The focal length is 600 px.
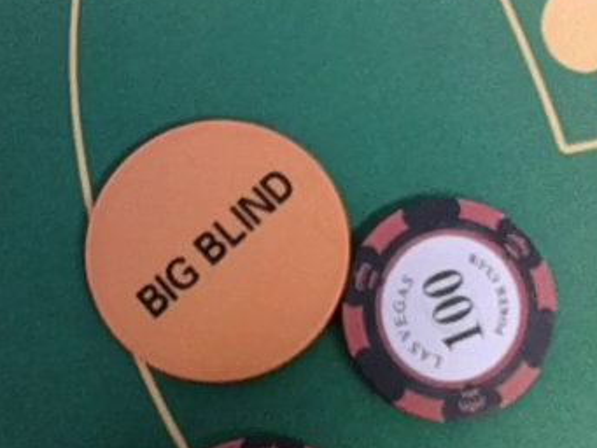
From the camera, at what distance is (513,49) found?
0.119 meters

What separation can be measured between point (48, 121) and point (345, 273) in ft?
0.228

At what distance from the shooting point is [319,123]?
0.116 meters

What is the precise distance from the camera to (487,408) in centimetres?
9.9

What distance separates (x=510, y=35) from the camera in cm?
11.9

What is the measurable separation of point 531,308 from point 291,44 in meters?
0.070

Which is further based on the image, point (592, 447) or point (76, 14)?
point (76, 14)

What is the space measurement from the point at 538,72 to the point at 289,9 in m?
0.054

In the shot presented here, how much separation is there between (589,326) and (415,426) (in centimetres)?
3.9

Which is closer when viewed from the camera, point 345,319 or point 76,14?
point 345,319

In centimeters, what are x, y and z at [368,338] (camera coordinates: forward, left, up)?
(10.3, -1.2, -2.0)

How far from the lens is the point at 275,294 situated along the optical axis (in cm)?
10.4

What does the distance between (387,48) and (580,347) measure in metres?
0.070

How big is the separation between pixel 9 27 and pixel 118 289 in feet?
0.233

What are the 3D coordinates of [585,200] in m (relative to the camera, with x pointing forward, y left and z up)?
(0.111, -0.058, 0.005)

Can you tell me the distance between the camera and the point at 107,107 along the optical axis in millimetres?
118

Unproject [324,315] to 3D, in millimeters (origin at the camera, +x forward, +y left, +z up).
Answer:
(103, -5, -16)

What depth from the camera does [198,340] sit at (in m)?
0.103

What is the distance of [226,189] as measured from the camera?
10.8cm

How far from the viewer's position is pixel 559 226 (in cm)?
11.0
